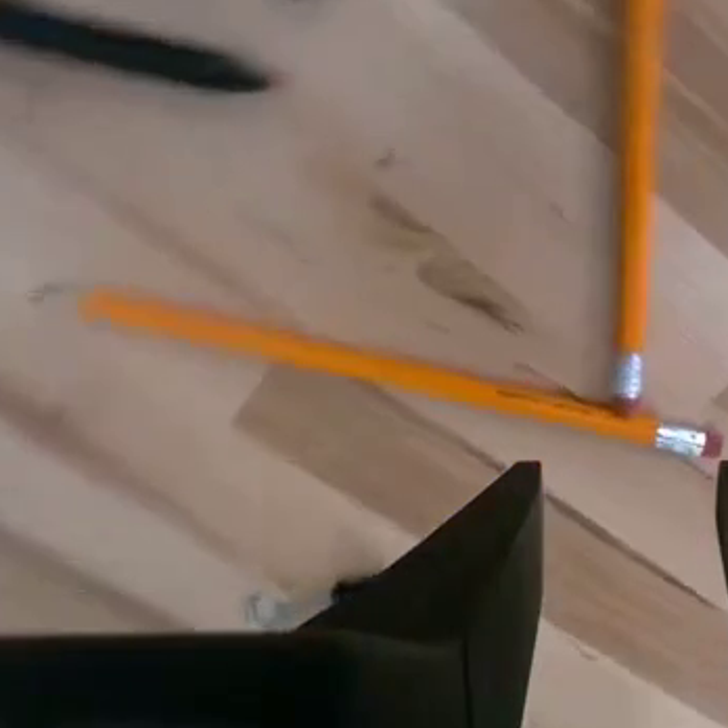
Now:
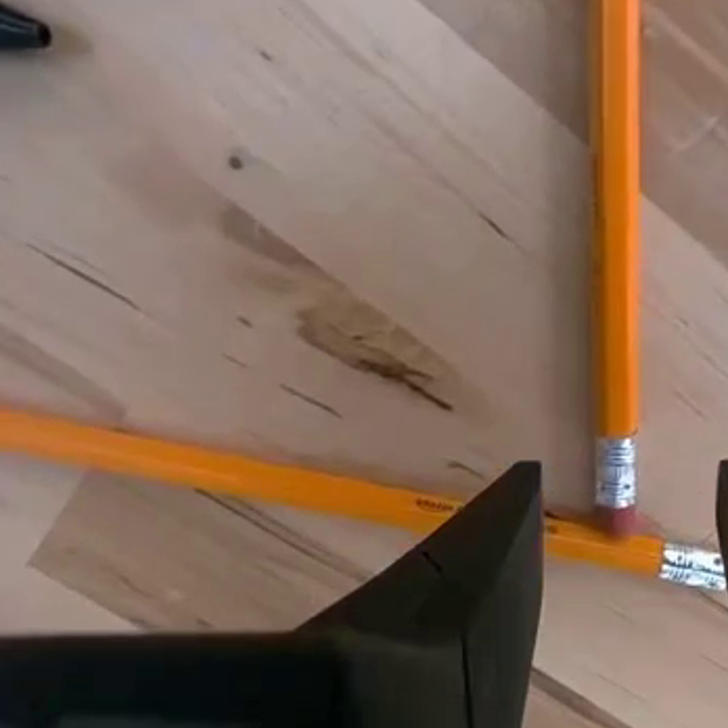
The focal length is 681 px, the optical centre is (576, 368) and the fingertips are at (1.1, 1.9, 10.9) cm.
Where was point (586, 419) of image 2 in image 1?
[610, 339]
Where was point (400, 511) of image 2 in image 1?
[485, 398]
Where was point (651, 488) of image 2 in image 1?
[651, 386]
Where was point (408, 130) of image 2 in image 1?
[504, 146]
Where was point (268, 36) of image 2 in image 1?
[411, 85]
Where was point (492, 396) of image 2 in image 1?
[547, 322]
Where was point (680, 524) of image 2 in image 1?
[670, 409]
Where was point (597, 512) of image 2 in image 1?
[613, 400]
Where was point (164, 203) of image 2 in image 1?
[333, 188]
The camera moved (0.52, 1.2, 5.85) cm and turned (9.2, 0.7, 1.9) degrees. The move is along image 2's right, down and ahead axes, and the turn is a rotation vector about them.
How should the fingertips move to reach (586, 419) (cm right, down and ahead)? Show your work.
Match in image 1: (610, 339)
Lens distortion: small
Without the rotation = (610, 339) rotated by (-9.2, -0.7, -1.9) degrees = (603, 448)
Parallax in y = 448 − 419 = 29 px
Pixels from centre = 448 − 368 = 80 px
Depth = (focal length × move down − pixels from centre × move ahead) / parallax = (681 × 1.2 − 80 × 5.85) / 29 = (817.2 − 468) / 29 = 349.2 / 29 = 12.0 cm
Right of the camera = (x − centre x) × depth / focal length = (586 − 576) × 12.0 / 681 = 0.2 cm
Down from the camera = (y − centre y) × depth / focal length = (419 − 368) × 12.0 / 681 = 0.9 cm
Offset = (right, down, depth) − fingertips = (0.2, 0.9, 12.0) − (1.1, 1.9, 10.9) = (-0.9, -1.0, 1.1) cm
Would closing now pinch that exact spot? maybe
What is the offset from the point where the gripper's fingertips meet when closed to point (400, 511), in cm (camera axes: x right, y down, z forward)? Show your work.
Match in image 1: (485, 398)
Lens distortion: small
Without the rotation = (485, 398) rotated by (-9.2, -0.7, -1.9) degrees = (477, 513)
Parallax in x = 477 − 400 = 77 px
Pixels from centre = 477 − 576 = -99 px
Depth = (focal length × move right − pixels from centre × move ahead) / parallax = (681 × 0.52 − (-99) × 5.85) / 77 = (354.12 − (-579.15)) / 77 = 933.27 / 77 = 12.1 cm
Right of the camera = (x − centre x) × depth / focal length = (400 − 576) × 12.1 / 681 = -3.1 cm
Down from the camera = (y − centre y) × depth / focal length = (511 − 368) × 12.1 / 681 = 2.5 cm
Offset = (right, down, depth) − fingertips = (-3.1, 2.5, 12.1) − (1.1, 1.9, 10.9) = (-4.2, 0.6, 1.2) cm
Would closing now pinch that exact spot? maybe
